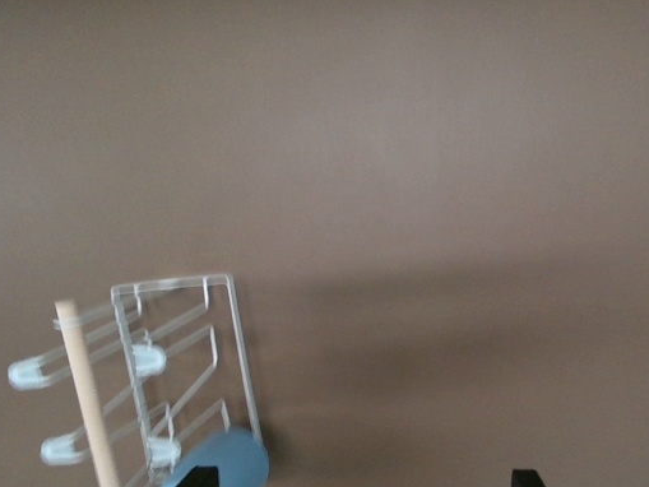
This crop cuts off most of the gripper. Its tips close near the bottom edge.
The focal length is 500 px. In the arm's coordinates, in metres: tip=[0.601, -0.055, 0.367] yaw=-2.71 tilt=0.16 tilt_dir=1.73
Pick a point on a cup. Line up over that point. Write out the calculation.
Cup: pixel (245, 460)
Where the gripper would land: (404, 266)
Error right in the image ≈ -0.163 m
Error up in the image ≈ -0.186 m
Image right, in the arm's axes = (cos(yaw), sin(yaw)) = (cos(-2.71), sin(-2.71)) = (-0.908, -0.418)
Image up, in the arm's axes = (-sin(yaw), cos(yaw)) = (0.418, -0.908)
Move = error right × image right + error up × image up = -0.163 × (-0.908, -0.418) + (-0.186) × (0.418, -0.908) = (0.070, 0.237) m
New position = tip + move = (0.601, -0.055) + (0.070, 0.237) = (0.671, 0.182) m
Length of the move = √(0.070² + 0.237²) = 0.247 m
Lined up before the move (within 0.02 m)? 0.247 ≥ 0.02, so no
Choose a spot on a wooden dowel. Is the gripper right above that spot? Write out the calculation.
Wooden dowel: pixel (92, 412)
Where the gripper would land: (404, 266)
Error right in the image ≈ -0.237 m
Error up in the image ≈ -0.078 m
Image right, in the arm's axes = (cos(yaw), sin(yaw)) = (cos(-2.71), sin(-2.71)) = (-0.908, -0.418)
Image up, in the arm's axes = (-sin(yaw), cos(yaw)) = (0.418, -0.908)
Move = error right × image right + error up × image up = -0.237 × (-0.908, -0.418) + (-0.078) × (0.418, -0.908) = (0.183, 0.170) m
New position = tip + move = (0.601, -0.055) + (0.183, 0.170) = (0.784, 0.115) m
Length of the move = √(0.183² + 0.170²) = 0.250 m
Lined up (within 0.02 m)? 0.250 ≥ 0.02, so no
